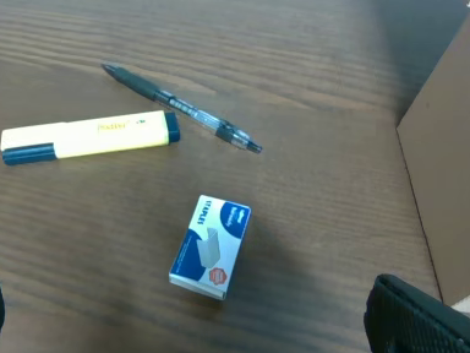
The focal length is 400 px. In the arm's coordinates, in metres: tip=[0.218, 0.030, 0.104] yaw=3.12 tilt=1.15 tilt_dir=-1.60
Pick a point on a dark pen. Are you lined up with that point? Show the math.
Dark pen: pixel (223, 129)
Spot straight below the gripper: below the picture
Gap right in the picture ~ 0.034 m
Gap up in the picture ~ 0.159 m
Picture right, in the arm's axes = (cos(yaw), sin(yaw)) = (cos(3.12), sin(3.12)) = (-1.000, 0.022)
Picture up, in the arm's axes = (-sin(yaw), cos(yaw)) = (-0.022, -1.000)
Move = gap right * picture right + gap up * picture up = 0.034 * (-1.000, 0.022) + 0.159 * (-0.022, -1.000) = (-0.037, -0.158) m
New position = tip + move = (0.218, 0.030) + (-0.037, -0.158) = (0.181, -0.128) m
Distance to move = sqrt((-0.037)**2 + (-0.158)**2) = 0.162 m
Lined up (within 0.02 m)? 0.162 >= 0.02, so no
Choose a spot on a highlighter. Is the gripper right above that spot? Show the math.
Highlighter: pixel (63, 140)
Spot straight below the gripper: below the picture
Gap right in the picture ~ -0.073 m
Gap up in the picture ~ 0.138 m
Picture right, in the arm's axes = (cos(yaw), sin(yaw)) = (cos(3.12), sin(3.12)) = (-1.000, 0.022)
Picture up, in the arm's axes = (-sin(yaw), cos(yaw)) = (-0.022, -1.000)
Move = gap right * picture right + gap up * picture up = -0.073 * (-1.000, 0.022) + 0.138 * (-0.022, -1.000) = (0.070, -0.140) m
New position = tip + move = (0.218, 0.030) + (0.070, -0.140) = (0.288, -0.110) m
Distance to move = sqrt(0.070**2 + (-0.140)**2) = 0.157 m
Lined up (within 0.02 m)? 0.157 >= 0.02, so no
